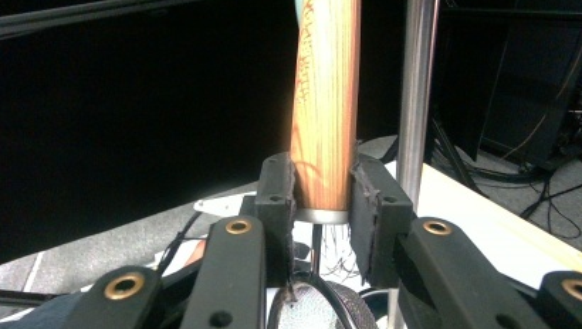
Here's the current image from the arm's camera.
Q: How much deeper does point (574,77) sit in the image than point (46,126)?
A. 180 mm B. 103 mm C. 551 mm D. 315 mm
A: A
Q: How much deeper does point (144,173) sit in the image than point (47,152)?
A. 123 mm B. 179 mm C. 262 mm D. 84 mm
A: B
Q: How much deeper does point (132,94) sit in the image than point (234,213)?
A. 400 mm B. 222 mm C. 722 mm D. 1304 mm
A: C
Q: how about point (95,187), is it farther than 2000 mm from the camera
A. Yes B. No
A: B
